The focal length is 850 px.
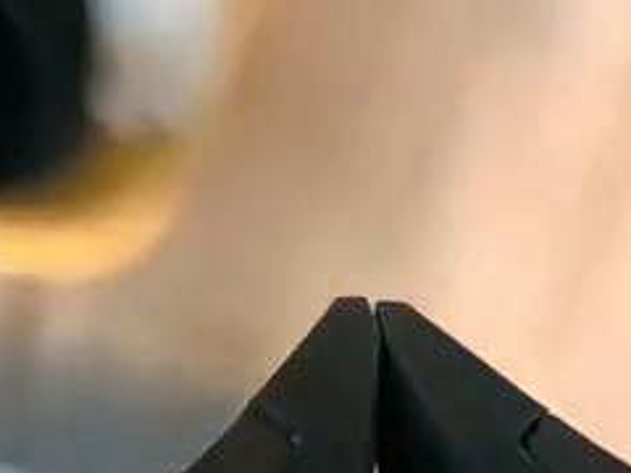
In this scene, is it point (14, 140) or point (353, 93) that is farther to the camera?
point (353, 93)

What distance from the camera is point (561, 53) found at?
0.259 metres

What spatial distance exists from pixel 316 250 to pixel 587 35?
4.20 inches

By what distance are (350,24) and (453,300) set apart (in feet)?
0.306

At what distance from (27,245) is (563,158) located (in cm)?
16.0

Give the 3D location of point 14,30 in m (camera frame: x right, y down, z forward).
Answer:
(-0.071, -0.049, 0.196)

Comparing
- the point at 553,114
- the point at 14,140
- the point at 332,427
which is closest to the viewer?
the point at 332,427

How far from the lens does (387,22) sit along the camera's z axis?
0.263 metres

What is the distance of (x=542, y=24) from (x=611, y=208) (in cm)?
6.0

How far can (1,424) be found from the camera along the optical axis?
0.970 feet

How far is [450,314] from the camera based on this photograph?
0.903 ft

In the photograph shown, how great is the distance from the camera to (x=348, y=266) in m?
0.276

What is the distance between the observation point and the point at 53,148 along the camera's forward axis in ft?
0.703

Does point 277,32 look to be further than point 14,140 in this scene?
Yes

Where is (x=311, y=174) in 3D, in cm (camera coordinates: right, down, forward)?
(-0.1, -2.0, 27.3)

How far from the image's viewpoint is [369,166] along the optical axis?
271 millimetres

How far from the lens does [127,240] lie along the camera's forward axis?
0.206 metres

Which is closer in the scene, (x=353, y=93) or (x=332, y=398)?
(x=332, y=398)

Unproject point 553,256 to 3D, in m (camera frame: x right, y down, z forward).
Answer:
(0.074, 0.006, 0.269)

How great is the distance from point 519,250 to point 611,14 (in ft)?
0.253

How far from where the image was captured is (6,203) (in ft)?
0.710

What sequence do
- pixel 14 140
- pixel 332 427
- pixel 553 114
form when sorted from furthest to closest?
pixel 553 114 > pixel 14 140 > pixel 332 427

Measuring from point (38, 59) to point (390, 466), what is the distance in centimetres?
14.9
